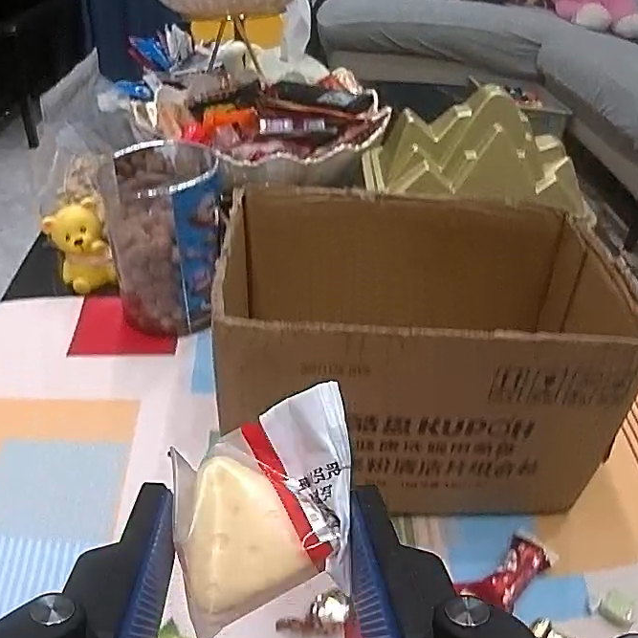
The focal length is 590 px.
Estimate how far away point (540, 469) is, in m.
0.31
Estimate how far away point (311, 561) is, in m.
0.11
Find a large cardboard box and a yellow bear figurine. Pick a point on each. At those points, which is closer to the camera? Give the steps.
Large cardboard box: at (485, 342), depth ≈ 25.7 cm
Yellow bear figurine: at (76, 230), depth ≈ 51.9 cm
Depths: 25.7 < 51.9
Closer: large cardboard box
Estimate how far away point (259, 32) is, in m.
1.03
